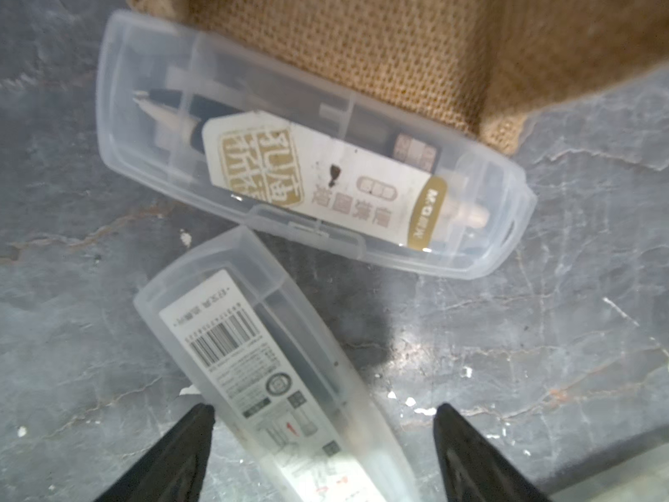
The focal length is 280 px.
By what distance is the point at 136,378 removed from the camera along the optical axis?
102mm

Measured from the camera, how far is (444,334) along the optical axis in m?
0.119

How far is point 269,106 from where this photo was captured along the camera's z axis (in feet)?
0.263

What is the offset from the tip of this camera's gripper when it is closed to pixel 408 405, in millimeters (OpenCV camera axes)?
(35, 11, 27)

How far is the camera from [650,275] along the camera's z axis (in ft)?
0.424

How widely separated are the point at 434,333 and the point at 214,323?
85 millimetres

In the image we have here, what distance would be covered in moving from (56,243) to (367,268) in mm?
108

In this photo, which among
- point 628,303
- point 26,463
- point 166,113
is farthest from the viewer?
point 628,303

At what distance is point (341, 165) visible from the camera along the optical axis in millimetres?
83

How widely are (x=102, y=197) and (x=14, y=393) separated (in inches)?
2.96

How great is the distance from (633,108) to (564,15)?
8.4cm

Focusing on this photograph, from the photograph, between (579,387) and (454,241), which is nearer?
(454,241)

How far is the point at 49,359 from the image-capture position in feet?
0.315

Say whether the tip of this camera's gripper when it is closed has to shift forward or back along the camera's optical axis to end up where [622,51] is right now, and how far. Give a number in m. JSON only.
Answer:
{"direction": "back", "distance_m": 0.039}

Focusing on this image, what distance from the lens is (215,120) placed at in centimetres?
7.7

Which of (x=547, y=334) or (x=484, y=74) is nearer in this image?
(x=484, y=74)

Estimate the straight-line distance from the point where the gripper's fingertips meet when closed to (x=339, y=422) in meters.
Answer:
0.007

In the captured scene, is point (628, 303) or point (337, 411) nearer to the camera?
point (337, 411)

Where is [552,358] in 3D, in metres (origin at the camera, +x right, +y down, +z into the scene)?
(0.097, 0.045, 0.129)

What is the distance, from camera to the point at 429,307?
11.6 centimetres

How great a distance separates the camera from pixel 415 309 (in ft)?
0.377

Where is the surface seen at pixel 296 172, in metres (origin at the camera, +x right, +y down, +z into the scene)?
(-0.011, -0.021, 0.081)

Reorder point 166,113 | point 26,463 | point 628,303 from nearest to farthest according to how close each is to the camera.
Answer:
point 166,113
point 26,463
point 628,303

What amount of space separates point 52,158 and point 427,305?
0.458 ft

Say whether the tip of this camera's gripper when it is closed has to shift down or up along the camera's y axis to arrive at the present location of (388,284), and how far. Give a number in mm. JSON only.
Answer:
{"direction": "up", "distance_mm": 39}

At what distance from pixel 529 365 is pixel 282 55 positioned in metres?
0.151

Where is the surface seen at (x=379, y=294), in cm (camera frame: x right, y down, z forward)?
(1.8, 1.6, 11.1)
